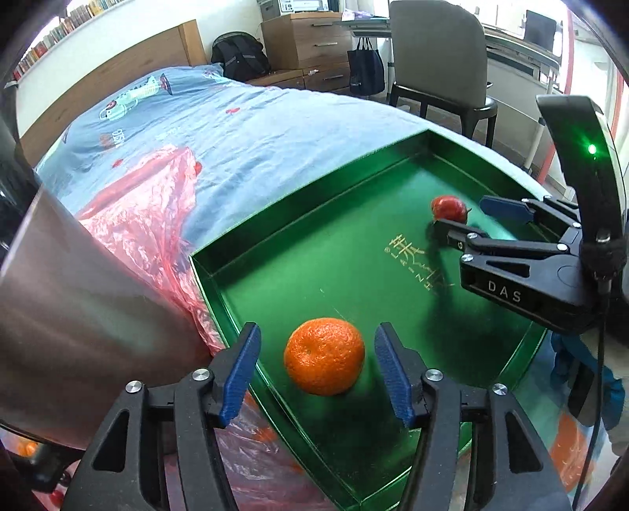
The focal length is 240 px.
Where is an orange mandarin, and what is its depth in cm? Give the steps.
Location: (324, 356)
Endpoints: (283, 356), (365, 356)
Size in pixels = 365 - 283 = 82 px
Actual size ≈ 4.5 cm
Distance = focal length * actual size / size in pixels = 240 * 4.5 / 82 = 13.2 cm
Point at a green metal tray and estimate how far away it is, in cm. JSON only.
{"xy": [315, 204], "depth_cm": 23.0}
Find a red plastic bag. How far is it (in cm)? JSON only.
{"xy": [149, 220], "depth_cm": 24.1}
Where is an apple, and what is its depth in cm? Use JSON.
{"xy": [448, 206], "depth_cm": 17.4}
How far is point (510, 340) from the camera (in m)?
0.135
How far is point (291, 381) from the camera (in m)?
0.151
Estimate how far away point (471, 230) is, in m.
0.136
